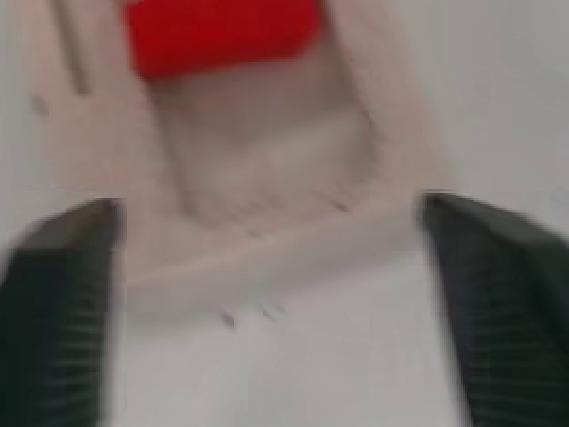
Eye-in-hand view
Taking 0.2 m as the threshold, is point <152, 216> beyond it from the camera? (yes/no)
No.
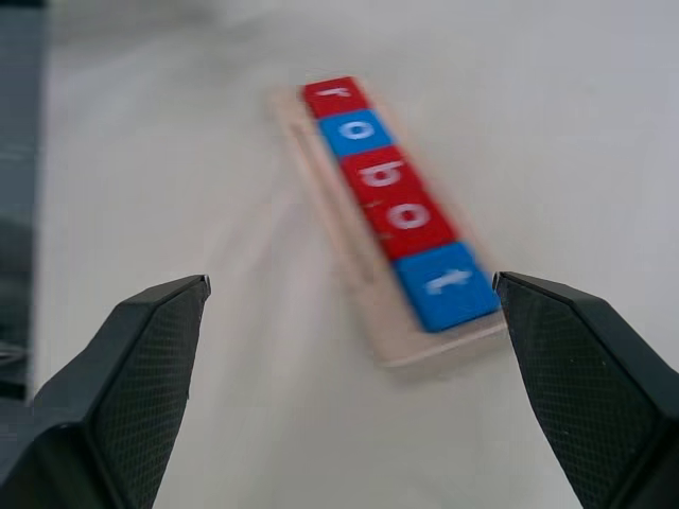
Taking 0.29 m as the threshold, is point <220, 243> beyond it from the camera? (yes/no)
No.
